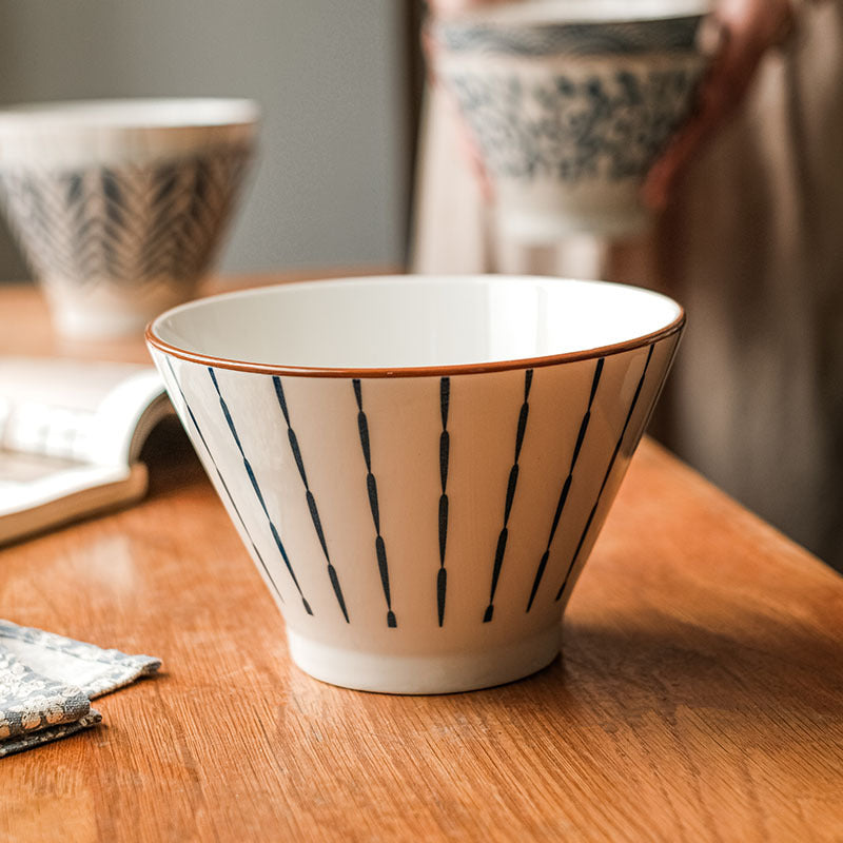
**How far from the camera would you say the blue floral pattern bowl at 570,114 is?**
1015 millimeters.

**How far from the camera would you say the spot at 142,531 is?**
821 millimeters.

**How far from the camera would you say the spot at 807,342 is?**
1246 millimeters.

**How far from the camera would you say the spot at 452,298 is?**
731 millimeters.

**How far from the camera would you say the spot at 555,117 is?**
1018 millimeters.

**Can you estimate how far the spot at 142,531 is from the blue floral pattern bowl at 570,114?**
364 millimeters.

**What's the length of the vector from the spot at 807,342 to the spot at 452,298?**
574 millimeters.

